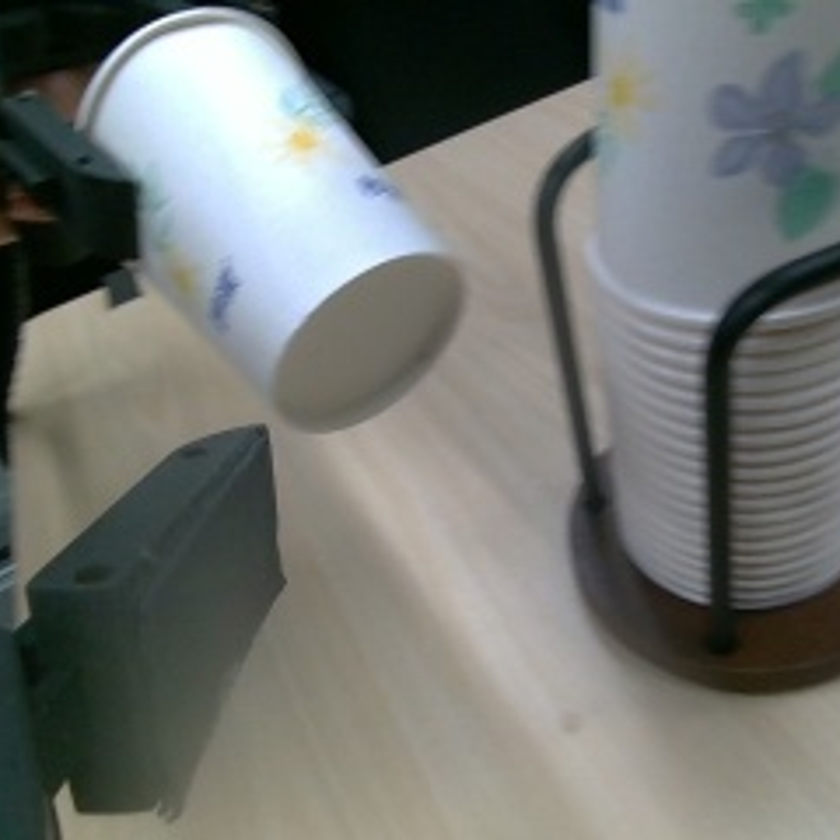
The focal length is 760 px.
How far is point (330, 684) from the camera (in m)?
0.238
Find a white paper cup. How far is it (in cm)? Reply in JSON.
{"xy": [292, 253], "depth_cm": 15.5}
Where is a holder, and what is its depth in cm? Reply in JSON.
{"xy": [782, 649], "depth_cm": 20.4}
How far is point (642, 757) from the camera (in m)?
0.203
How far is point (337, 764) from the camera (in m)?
0.218
